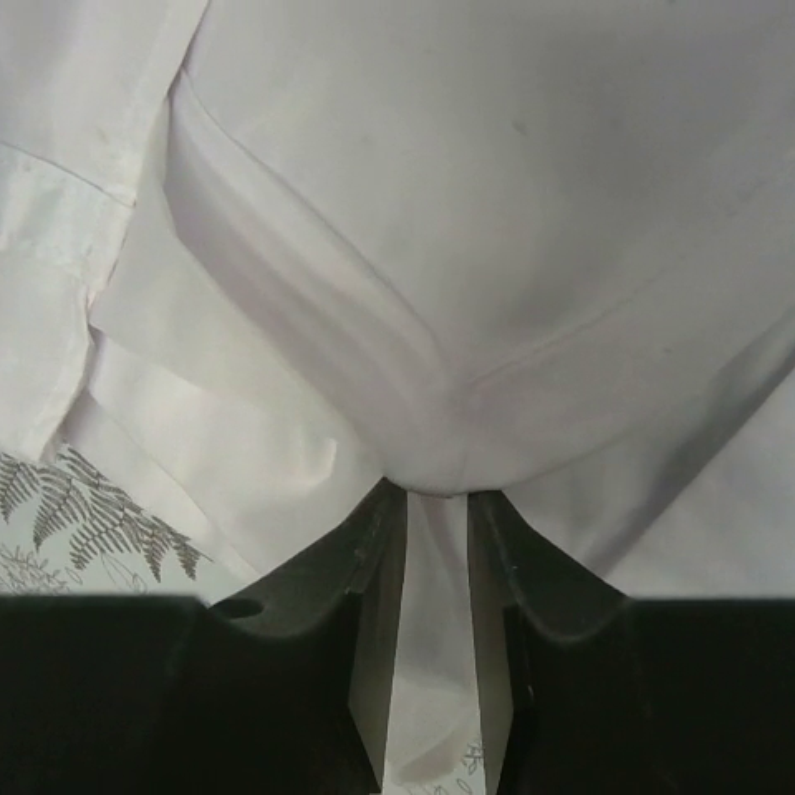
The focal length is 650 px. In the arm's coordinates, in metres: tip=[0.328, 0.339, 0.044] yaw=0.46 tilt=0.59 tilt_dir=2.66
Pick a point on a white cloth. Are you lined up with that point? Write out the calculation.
White cloth: pixel (452, 247)
Where the gripper would land: (450, 469)
Gap right in the picture: about -0.001 m
Gap up in the picture: about 0.052 m
Picture right, in the arm's axes = (cos(yaw), sin(yaw)) = (cos(0.46), sin(0.46)) = (0.896, 0.444)
Picture up, in the arm's axes = (-sin(yaw), cos(yaw)) = (-0.444, 0.896)
Move = gap right * picture right + gap up * picture up = -0.001 * (0.896, 0.444) + 0.052 * (-0.444, 0.896) = (-0.024, 0.046) m
Goal = tip + move = (0.328, 0.339) + (-0.024, 0.046) = (0.304, 0.385) m
Distance to move = sqrt((-0.024)^2 + 0.046^2) = 0.052 m
Lined up (within 0.02 m)? 0.052 >= 0.02, so no
